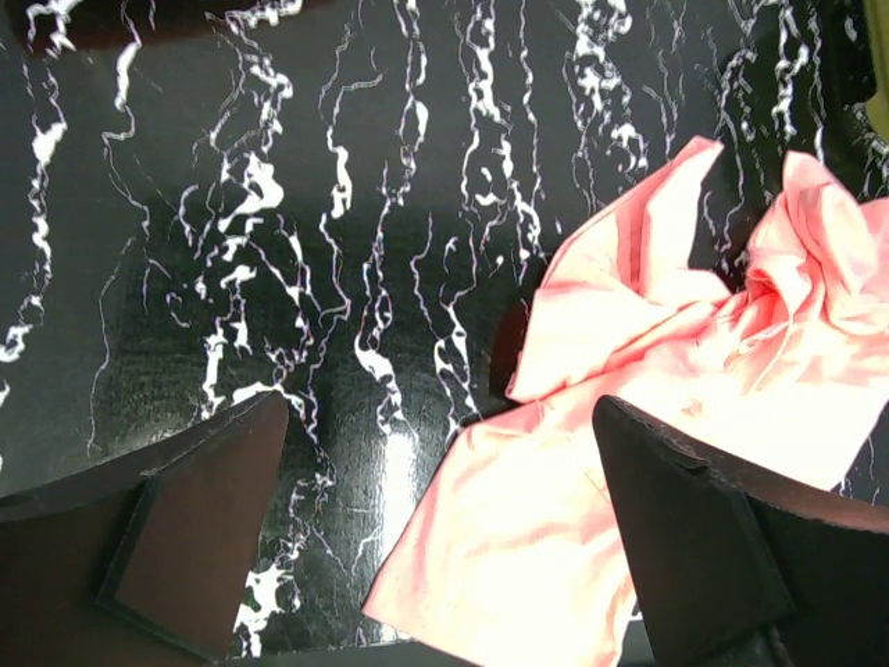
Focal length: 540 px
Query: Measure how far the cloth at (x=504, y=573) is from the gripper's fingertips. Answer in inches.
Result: It measures 10.1 inches.
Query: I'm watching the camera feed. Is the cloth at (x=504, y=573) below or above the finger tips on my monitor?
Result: The cloth at (x=504, y=573) appears below the finger tips in the photo.
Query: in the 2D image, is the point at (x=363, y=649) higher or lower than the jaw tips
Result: The point at (x=363, y=649) is lower in the 2D image.
